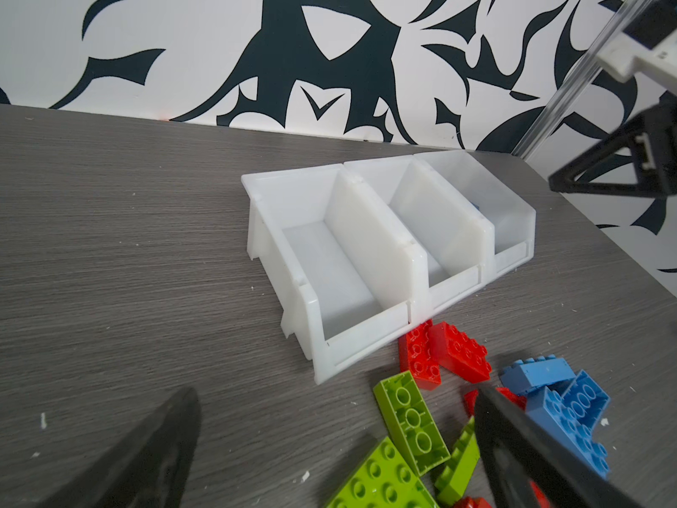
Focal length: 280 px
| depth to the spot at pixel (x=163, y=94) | 16.9 inches |
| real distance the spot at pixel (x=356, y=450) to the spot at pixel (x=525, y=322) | 10.9 inches |
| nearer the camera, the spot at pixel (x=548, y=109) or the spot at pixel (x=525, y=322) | the spot at pixel (x=525, y=322) |
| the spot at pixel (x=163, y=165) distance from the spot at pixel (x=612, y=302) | 27.3 inches |
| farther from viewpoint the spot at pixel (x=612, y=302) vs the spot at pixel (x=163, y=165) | the spot at pixel (x=612, y=302) |
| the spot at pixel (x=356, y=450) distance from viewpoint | 9.0 inches |
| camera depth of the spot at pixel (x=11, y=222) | 10.2 inches |
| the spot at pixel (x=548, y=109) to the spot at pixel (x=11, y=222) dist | 38.6 inches |
